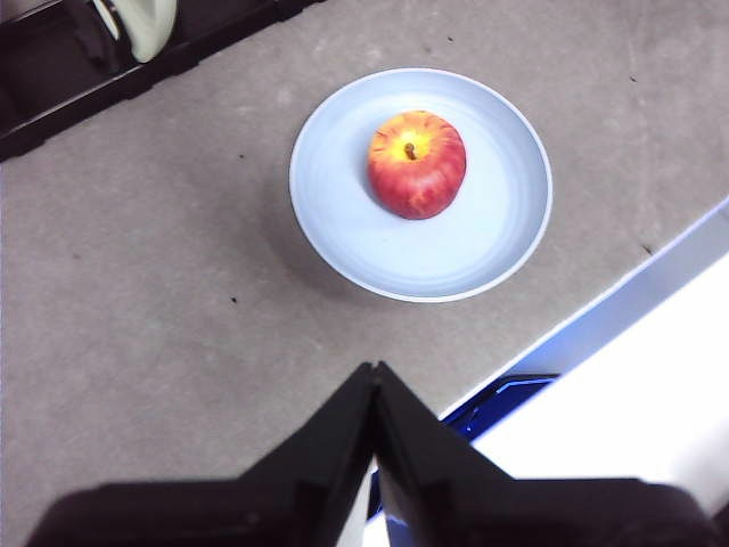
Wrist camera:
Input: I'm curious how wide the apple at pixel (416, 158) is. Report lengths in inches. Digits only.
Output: 2.8
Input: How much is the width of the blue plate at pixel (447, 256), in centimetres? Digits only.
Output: 20.0
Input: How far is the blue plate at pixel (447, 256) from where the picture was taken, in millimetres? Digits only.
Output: 396
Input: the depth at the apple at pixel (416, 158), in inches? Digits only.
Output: 14.9
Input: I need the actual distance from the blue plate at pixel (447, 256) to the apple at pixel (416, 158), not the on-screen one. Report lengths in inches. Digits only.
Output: 3.1
